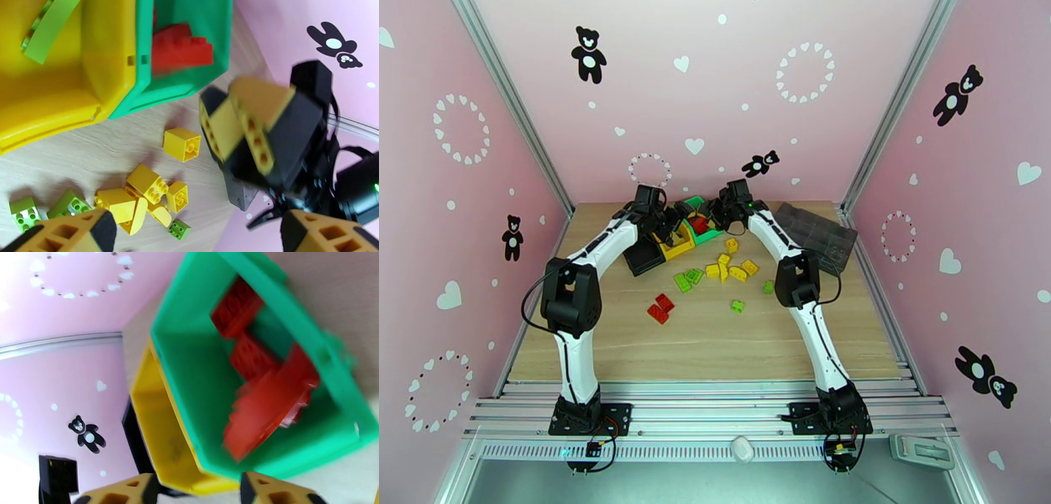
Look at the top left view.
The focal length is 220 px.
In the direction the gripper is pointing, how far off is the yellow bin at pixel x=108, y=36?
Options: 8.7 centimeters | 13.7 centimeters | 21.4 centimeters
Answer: 8.7 centimeters
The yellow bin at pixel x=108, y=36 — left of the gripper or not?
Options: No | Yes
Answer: Yes
